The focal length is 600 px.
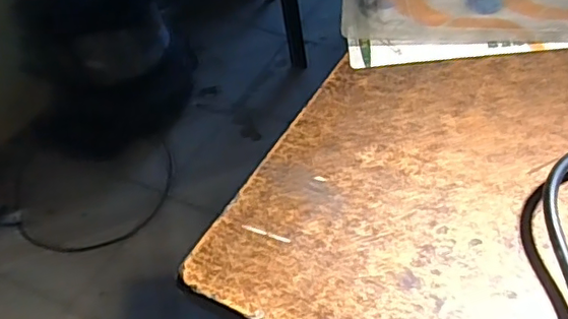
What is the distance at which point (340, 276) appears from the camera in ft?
1.04

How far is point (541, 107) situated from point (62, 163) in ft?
4.71

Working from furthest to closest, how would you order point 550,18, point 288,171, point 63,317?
1. point 63,317
2. point 550,18
3. point 288,171

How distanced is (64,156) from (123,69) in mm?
289

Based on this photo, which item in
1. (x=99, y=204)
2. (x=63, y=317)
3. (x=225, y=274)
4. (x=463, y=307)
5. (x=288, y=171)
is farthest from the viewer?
(x=99, y=204)

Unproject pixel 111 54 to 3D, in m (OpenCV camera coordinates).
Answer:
(-0.393, -0.249, 1.480)

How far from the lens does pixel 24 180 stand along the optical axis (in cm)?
159.7

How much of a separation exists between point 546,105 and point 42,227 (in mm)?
1307

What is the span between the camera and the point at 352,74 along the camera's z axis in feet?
1.34

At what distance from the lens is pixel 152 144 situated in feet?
5.09

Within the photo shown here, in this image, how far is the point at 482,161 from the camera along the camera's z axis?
0.35 meters

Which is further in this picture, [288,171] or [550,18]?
[550,18]

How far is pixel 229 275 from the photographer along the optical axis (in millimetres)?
329

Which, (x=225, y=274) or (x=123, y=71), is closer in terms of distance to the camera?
(x=225, y=274)

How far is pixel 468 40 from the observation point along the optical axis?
1.353ft

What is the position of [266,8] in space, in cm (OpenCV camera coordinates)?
(-4.6, -43.9, 174.9)

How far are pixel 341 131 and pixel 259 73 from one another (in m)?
1.30

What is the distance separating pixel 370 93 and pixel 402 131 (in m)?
0.04

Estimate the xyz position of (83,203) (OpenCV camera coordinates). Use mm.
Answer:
(-452, 99, 1505)

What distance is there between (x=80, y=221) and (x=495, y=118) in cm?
120.9

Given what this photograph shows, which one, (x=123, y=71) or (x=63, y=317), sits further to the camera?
(x=123, y=71)

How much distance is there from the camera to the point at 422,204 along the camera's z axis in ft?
1.10

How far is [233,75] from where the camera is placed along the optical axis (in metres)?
1.71
